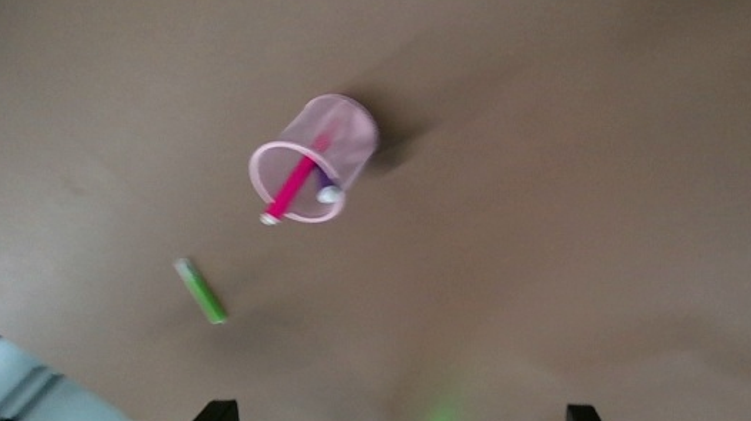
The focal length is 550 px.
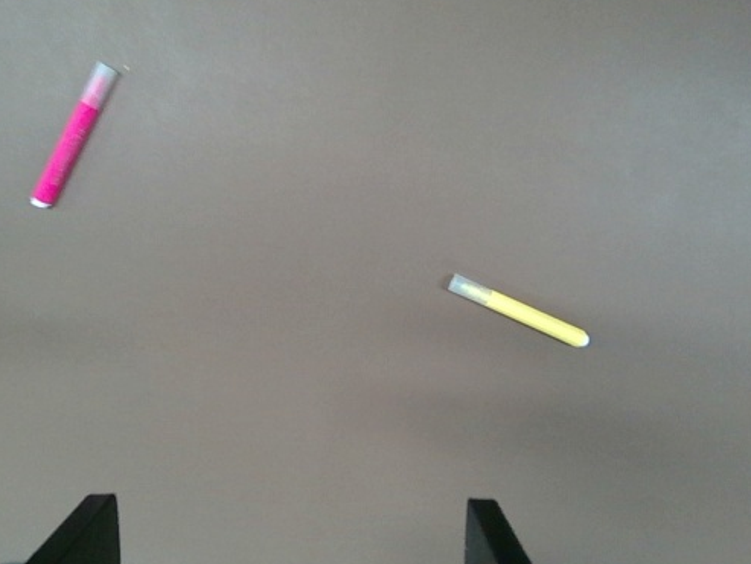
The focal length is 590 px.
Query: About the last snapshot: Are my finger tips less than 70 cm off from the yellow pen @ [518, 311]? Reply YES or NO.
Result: YES
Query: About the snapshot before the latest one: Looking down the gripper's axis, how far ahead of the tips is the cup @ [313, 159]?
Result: around 34.0 cm
